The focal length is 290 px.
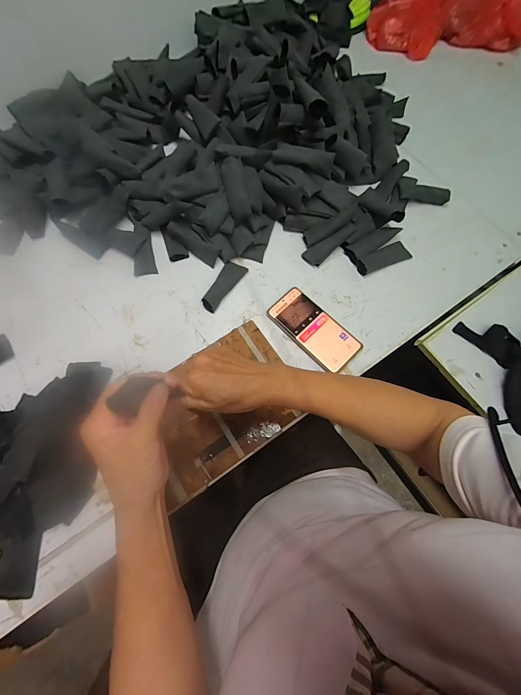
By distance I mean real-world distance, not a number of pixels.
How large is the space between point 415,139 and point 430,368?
708 mm

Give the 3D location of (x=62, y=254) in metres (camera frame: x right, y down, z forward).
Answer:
(-0.379, -0.177, 0.549)

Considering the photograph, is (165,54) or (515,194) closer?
(165,54)

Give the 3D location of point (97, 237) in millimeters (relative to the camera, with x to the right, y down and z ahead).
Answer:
(-313, -211, 550)

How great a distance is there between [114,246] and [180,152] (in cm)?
22.3

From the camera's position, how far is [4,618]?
372 mm

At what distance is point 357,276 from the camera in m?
0.524

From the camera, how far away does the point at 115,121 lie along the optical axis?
0.597 metres

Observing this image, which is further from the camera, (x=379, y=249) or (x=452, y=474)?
(x=379, y=249)

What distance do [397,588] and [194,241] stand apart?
529 mm

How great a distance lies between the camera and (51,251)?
552 mm

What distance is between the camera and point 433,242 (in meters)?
0.553

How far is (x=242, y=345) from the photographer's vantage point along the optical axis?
1.562ft

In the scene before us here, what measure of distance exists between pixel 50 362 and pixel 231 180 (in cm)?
43.6

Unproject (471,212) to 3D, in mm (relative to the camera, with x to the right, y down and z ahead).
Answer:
(435, -278, 582)

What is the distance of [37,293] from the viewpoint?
0.529m

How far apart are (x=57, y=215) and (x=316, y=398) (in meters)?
0.610

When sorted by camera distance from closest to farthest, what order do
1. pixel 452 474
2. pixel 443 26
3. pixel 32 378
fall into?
pixel 452 474, pixel 32 378, pixel 443 26

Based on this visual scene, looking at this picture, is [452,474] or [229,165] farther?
[229,165]

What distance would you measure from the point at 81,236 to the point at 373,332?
1.897ft

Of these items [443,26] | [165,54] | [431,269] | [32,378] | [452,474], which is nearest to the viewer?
[452,474]

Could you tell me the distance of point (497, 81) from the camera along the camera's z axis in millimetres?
716

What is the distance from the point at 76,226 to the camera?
56.2 cm
